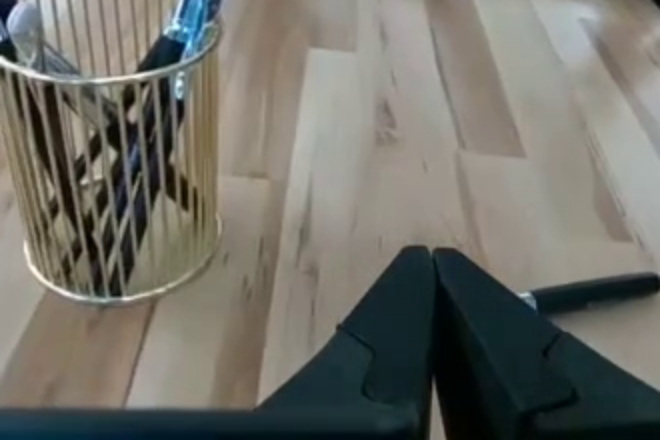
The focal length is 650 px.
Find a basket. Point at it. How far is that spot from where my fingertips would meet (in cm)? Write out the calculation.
Where the fingertips would meet: at (440, 283), depth ≈ 11.0 cm
Basket: at (107, 125), depth ≈ 21.0 cm
Forward = object depth - fingertip depth = 21.0 - 11.0 = 10.0 cm
Right of the fingertips ≈ -9.9 cm
Down from the fingertips ≈ -3.4 cm
Distance = sqrt(forward^2 + right^2 + down^2) = sqrt(10.0^2 + (-9.9)^2 + (-3.4)^2) = 14.5 cm
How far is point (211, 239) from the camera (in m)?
0.275
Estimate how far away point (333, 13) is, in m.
0.481
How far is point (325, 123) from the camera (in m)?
0.367
